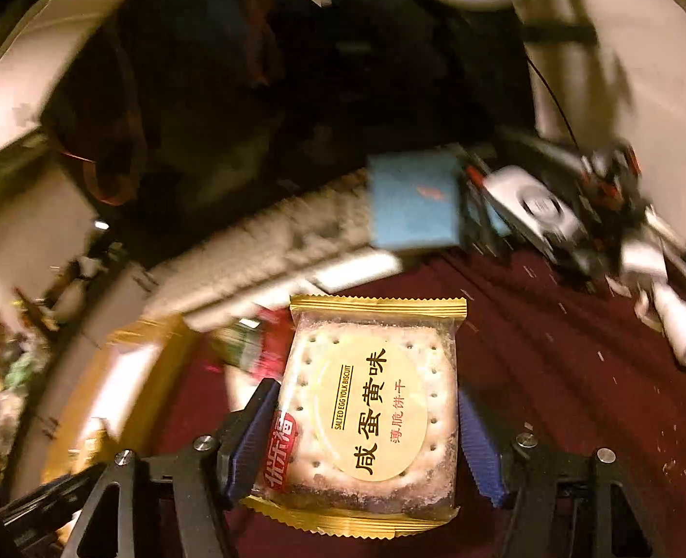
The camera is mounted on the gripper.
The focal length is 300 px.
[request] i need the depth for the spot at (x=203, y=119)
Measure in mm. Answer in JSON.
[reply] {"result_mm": 335}
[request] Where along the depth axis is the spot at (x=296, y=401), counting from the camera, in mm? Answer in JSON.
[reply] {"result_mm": 102}
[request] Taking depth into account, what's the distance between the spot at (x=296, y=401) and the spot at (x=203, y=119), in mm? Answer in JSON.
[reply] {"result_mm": 393}
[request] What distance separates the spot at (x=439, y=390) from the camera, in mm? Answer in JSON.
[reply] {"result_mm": 101}
